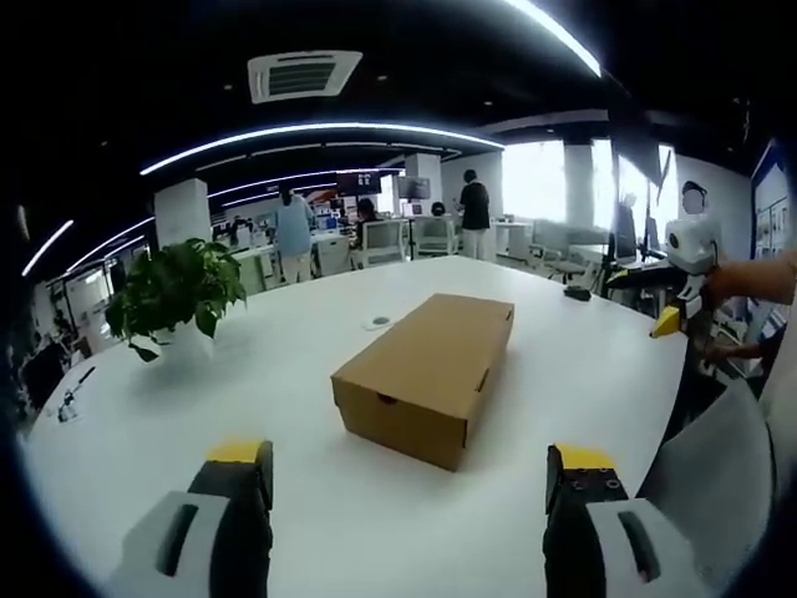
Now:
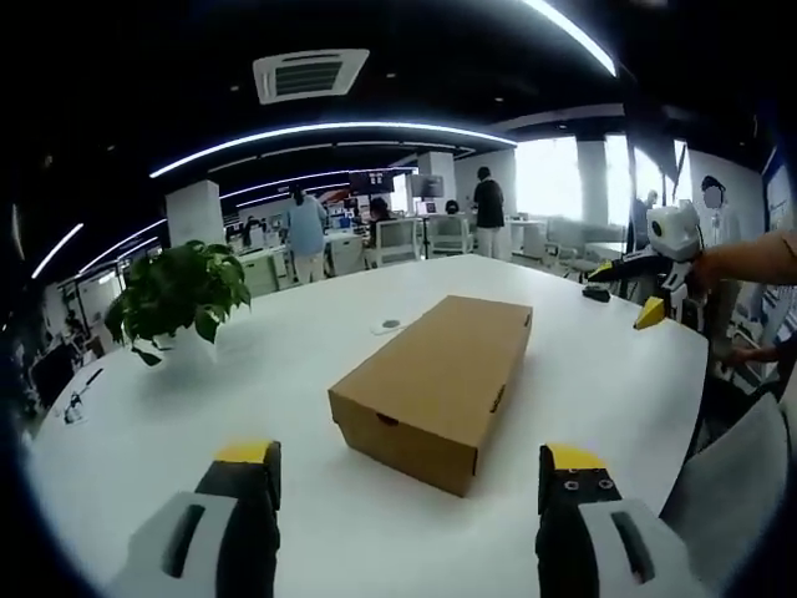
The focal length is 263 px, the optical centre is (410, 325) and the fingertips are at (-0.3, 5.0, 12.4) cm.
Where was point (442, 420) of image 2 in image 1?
[436, 396]
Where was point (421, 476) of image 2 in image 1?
[415, 453]
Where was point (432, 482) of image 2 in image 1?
[425, 459]
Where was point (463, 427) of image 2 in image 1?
[454, 402]
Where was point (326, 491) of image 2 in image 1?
[327, 471]
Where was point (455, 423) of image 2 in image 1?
[447, 398]
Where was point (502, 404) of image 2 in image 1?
[487, 386]
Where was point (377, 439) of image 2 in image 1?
[374, 421]
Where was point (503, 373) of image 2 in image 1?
[487, 358]
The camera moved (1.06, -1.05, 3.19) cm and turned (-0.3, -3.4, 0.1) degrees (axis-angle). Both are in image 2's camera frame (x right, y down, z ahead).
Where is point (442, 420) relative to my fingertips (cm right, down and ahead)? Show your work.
In image 1: (436, 396)
Lens distortion: too large to triangulate
Estimated depth ≈ 20.3 cm
Right of the camera ≈ 2.6 cm
Down from the camera ≈ 7.7 cm
Offset = (right, down, depth) - fingertips = (2.6, 7.7, 20.3) - (-0.3, 5.0, 12.4) = (2.9, 2.7, 7.9) cm
Between the fingers? no
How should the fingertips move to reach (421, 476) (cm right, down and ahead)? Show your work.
In image 1: (415, 453)
Lens distortion: too large to triangulate
Estimated depth ≈ 23.3 cm
Right of the camera ≈ 1.1 cm
Down from the camera ≈ 15.2 cm
Offset = (right, down, depth) - fingertips = (1.1, 15.2, 23.3) - (-0.3, 5.0, 12.4) = (1.4, 10.2, 10.9) cm
Between the fingers? no
